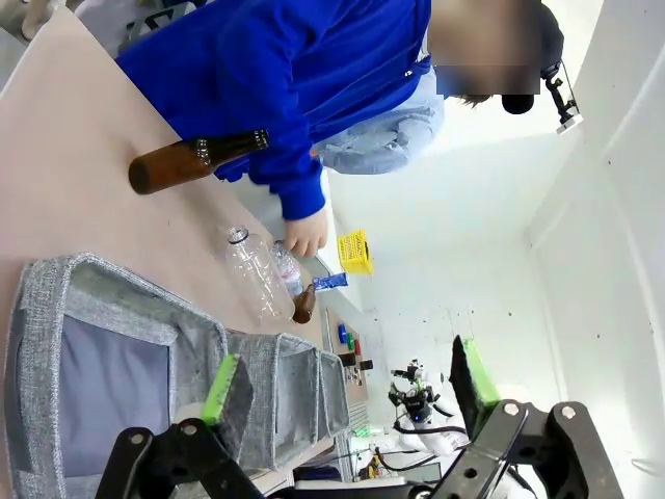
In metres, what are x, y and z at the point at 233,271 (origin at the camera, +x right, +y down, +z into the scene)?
(-0.195, 0.032, 0.712)

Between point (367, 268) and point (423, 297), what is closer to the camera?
point (367, 268)

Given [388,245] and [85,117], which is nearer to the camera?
[85,117]

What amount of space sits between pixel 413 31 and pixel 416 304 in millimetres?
3496

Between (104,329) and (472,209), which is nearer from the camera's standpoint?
(104,329)

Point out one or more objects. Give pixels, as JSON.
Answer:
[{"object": "blue can", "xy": [330, 281]}]

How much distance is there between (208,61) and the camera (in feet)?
1.71

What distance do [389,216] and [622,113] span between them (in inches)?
80.84

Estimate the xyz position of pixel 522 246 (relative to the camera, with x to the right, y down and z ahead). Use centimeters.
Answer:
(197.4, -9.1, 361.4)

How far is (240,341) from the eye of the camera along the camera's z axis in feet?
1.81

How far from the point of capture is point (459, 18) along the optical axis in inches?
21.83

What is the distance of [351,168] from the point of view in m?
1.23

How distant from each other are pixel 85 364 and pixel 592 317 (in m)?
3.12

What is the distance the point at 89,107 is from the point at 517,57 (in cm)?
68.8

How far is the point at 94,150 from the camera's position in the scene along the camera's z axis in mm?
369

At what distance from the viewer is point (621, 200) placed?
178.6 centimetres

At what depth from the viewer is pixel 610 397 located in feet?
7.10

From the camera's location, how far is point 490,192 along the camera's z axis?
9.277 feet
